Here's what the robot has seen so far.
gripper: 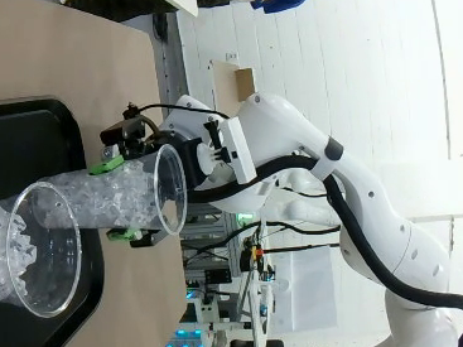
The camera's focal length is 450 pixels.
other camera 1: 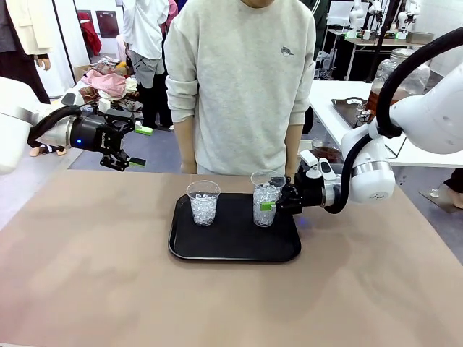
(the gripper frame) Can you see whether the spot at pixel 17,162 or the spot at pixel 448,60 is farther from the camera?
spot at pixel 448,60

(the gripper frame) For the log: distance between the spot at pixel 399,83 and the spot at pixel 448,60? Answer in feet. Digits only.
1.7

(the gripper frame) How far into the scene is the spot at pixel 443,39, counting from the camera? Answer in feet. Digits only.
12.2

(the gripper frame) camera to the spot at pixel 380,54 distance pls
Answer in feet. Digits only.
12.9

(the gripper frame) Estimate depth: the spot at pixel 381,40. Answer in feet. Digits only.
12.8

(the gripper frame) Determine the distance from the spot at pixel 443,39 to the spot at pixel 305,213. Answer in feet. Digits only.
7.8

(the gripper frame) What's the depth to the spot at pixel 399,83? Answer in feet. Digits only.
12.9

